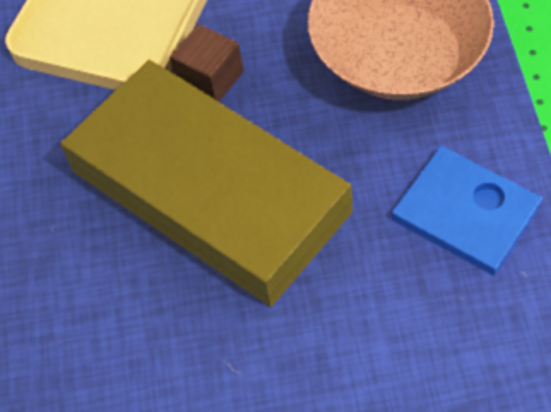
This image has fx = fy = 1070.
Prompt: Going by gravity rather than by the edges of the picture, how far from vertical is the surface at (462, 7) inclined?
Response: 32 deg

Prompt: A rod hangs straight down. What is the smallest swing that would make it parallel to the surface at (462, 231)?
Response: 90 deg

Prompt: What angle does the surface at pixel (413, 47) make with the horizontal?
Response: 0 deg

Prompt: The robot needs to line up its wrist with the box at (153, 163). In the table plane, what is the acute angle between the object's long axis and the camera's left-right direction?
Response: 39 deg

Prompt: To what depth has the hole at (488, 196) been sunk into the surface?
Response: 7 mm

